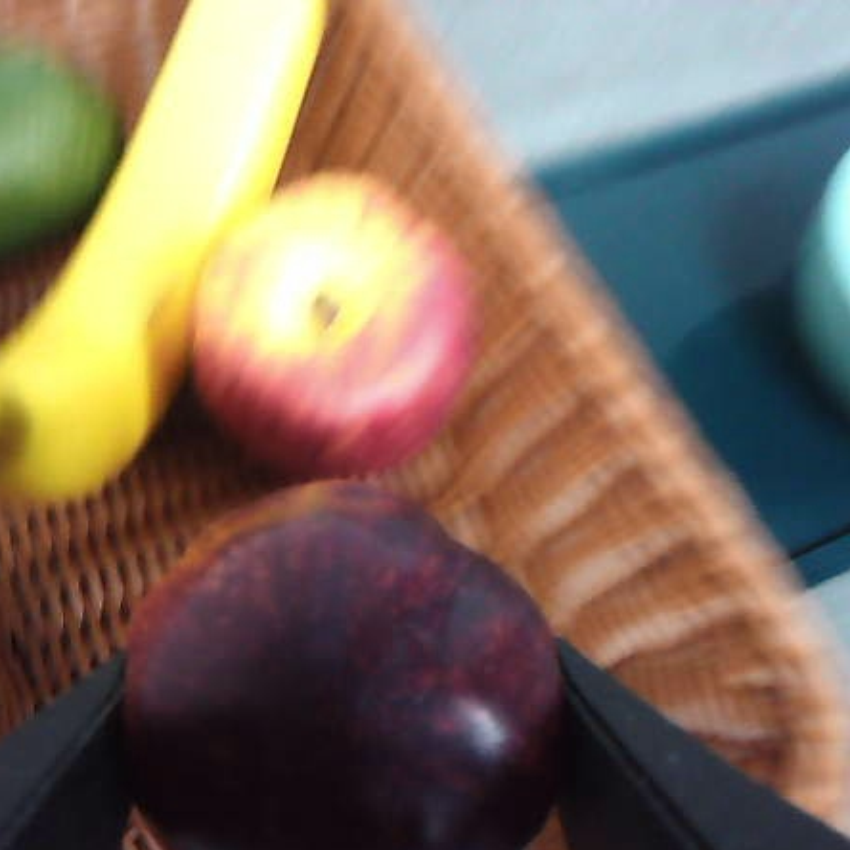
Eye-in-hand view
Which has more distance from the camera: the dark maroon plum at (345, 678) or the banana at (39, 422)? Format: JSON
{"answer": "banana"}
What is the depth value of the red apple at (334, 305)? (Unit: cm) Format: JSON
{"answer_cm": 19.8}
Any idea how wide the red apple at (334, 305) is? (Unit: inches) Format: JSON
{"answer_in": 2.6}
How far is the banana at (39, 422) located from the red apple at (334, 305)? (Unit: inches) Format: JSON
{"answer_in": 2.7}
